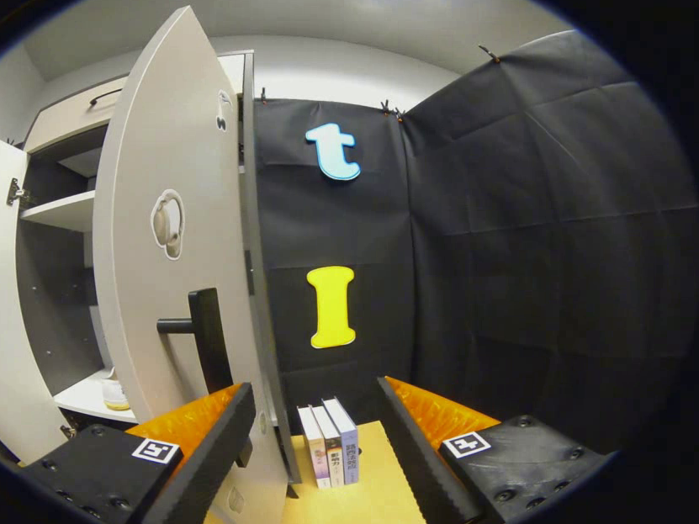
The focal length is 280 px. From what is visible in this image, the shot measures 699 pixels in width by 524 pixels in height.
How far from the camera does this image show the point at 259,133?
33.91 inches

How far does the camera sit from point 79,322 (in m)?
0.398

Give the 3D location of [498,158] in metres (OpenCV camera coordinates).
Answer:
(0.469, -0.349, 0.680)

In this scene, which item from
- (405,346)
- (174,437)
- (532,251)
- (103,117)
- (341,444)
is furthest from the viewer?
(405,346)

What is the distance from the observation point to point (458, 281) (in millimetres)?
890

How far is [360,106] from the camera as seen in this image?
104.9 cm

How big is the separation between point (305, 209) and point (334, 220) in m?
0.113

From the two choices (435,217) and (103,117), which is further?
(435,217)

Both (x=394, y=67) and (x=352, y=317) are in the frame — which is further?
(x=394, y=67)

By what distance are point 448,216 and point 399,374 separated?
736 millimetres

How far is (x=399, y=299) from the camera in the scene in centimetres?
104.0

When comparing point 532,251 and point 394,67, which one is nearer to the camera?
point 532,251

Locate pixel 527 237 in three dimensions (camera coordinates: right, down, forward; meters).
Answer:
(0.501, -0.075, 0.631)

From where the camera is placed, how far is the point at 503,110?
60.2cm

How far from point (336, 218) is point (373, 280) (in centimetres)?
29.2

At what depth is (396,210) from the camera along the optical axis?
3.456 ft

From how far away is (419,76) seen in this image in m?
1.218

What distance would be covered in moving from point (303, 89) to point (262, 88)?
0.186 m

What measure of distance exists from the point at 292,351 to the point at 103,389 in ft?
2.132

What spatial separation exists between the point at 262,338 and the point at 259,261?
122 millimetres

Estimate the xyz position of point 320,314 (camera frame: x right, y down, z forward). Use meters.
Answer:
(-0.099, 0.206, 0.919)

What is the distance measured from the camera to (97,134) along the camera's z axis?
27.6 cm

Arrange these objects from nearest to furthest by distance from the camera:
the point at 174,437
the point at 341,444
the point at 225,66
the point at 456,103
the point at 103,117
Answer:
the point at 174,437 < the point at 103,117 < the point at 225,66 < the point at 341,444 < the point at 456,103
